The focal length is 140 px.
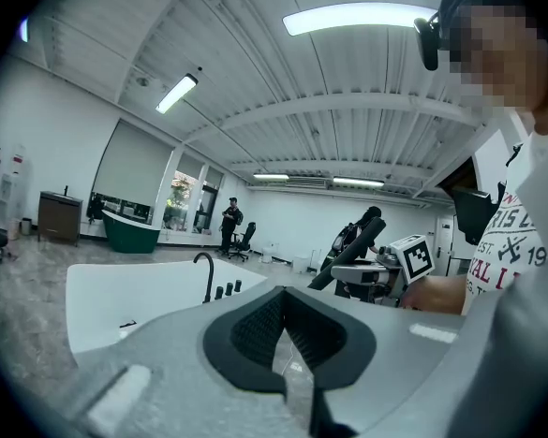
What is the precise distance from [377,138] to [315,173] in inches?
84.59

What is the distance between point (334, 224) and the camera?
4178 millimetres

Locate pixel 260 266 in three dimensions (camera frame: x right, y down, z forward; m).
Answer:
(-0.377, 1.345, 3.880)

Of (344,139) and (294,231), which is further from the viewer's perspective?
(294,231)

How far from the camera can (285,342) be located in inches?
45.79

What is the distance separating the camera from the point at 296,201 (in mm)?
4795

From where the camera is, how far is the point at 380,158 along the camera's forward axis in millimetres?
2316

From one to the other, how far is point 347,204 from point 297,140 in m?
2.59

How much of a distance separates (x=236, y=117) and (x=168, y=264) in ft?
7.98

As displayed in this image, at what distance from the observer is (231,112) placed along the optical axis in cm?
209.2

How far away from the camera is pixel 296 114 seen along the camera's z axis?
191.1 centimetres

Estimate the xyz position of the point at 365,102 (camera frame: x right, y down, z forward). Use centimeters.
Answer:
(103.4, -133.6, 114.0)

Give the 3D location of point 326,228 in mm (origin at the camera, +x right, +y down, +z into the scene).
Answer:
(1656, 313, 4271)

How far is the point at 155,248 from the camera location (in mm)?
2801

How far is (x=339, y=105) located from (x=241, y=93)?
1.39 meters

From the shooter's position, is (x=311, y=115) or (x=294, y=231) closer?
(x=311, y=115)

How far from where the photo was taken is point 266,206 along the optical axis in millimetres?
5248

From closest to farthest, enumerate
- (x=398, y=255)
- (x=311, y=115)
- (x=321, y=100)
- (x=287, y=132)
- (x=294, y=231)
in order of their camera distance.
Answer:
1. (x=398, y=255)
2. (x=321, y=100)
3. (x=311, y=115)
4. (x=287, y=132)
5. (x=294, y=231)

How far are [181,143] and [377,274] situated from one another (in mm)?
4434

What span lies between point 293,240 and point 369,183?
112.53 inches

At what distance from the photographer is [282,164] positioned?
3589 mm

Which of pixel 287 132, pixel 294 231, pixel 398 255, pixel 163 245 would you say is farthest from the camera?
pixel 294 231
